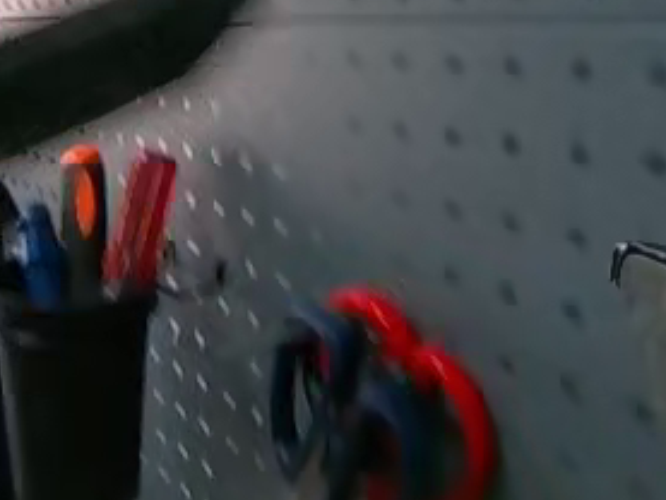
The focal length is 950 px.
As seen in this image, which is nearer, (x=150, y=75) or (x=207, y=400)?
(x=150, y=75)

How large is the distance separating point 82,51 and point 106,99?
14 millimetres

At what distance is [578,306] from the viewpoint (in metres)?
0.287

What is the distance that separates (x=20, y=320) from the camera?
38.3 centimetres

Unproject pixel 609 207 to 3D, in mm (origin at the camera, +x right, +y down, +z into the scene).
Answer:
(76, -12, 273)

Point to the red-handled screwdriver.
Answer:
(145, 224)

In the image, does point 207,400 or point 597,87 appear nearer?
point 597,87

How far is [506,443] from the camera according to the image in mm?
318

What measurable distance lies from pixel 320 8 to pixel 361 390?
140 millimetres

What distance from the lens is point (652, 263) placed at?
0.106 meters

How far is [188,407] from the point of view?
1.597 feet

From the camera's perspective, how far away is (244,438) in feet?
1.474

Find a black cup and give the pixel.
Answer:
(73, 405)

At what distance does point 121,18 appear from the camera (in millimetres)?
225

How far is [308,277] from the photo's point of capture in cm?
38.6

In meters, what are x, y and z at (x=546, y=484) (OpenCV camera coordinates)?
(0.066, 0.073, 0.308)

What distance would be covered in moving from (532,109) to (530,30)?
2.3cm

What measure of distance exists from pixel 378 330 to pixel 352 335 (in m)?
0.010
